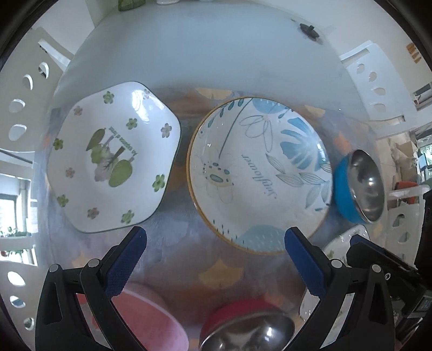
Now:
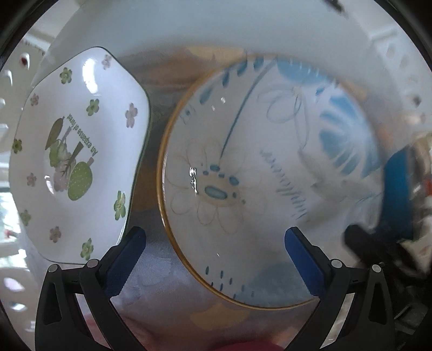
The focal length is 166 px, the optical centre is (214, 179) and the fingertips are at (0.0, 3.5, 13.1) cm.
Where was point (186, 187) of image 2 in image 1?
[200, 173]
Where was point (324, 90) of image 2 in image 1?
[284, 115]
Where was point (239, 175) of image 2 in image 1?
[230, 168]
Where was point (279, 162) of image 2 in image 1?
[253, 161]
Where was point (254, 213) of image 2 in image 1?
[240, 191]
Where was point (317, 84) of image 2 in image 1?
[279, 112]
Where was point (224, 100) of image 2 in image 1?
[221, 125]
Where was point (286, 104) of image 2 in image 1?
[258, 126]
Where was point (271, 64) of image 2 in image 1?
[249, 101]
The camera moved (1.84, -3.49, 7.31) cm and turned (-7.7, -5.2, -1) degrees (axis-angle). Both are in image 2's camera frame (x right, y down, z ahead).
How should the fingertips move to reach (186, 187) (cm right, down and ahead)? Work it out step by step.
Same point in image 1: (200, 173)
Lens distortion: small
Without the rotation = (200, 173) rotated by (7.7, 5.2, 1) degrees = (215, 150)
Parallax in y = 150 - 187 = -37 px
Pixels from centre = 150 - 179 = -29 px
Depth = (focal length × move down - pixels from centre × move ahead) / parallax = (166 × (-3.49) - (-29) × 7.31) / (-37) = (-579.34 - (-211.99)) / (-37) = -367.35 / (-37) = 9.9 cm
Right of the camera = (x - centre x) × depth / focal length = (186 - 214) × 9.9 / 166 = -1.7 cm
Down from the camera = (y - centre y) × depth / focal length = (187 - 179) × 9.9 / 166 = 0.5 cm
Offset = (right, down, depth) - fingertips = (-1.7, 0.5, 9.9) - (0.0, 3.5, 13.1) = (-1.7, -3.0, -3.2) cm
Between the fingers? no
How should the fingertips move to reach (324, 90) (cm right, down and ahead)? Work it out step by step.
Same point in image 1: (284, 115)
Lens distortion: too large to triangulate
Depth by eye ≈ 11.6 cm
Right of the camera ≈ 10.6 cm
Down from the camera ≈ -8.5 cm
Offset = (right, down, depth) - fingertips = (10.6, -8.5, 11.6) - (0.0, 3.5, 13.1) = (10.6, -12.0, -1.5) cm
Between the fingers? no
